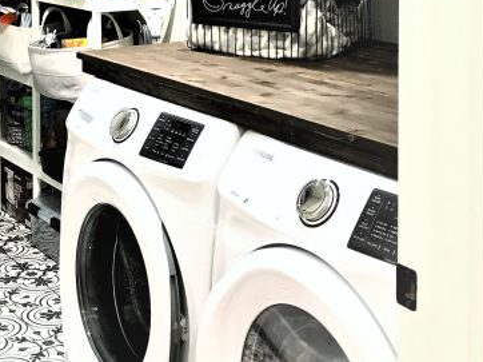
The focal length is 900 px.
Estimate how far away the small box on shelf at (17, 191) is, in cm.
416.0
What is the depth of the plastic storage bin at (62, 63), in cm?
344.3
